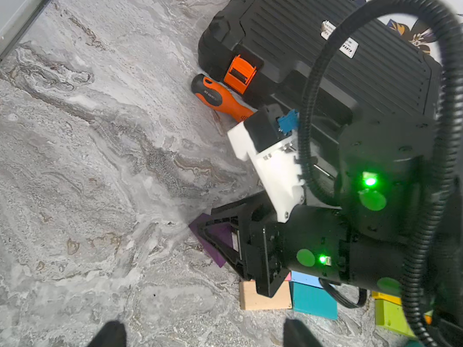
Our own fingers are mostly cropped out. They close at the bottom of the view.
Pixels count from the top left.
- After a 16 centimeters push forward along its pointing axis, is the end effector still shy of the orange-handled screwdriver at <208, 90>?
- yep
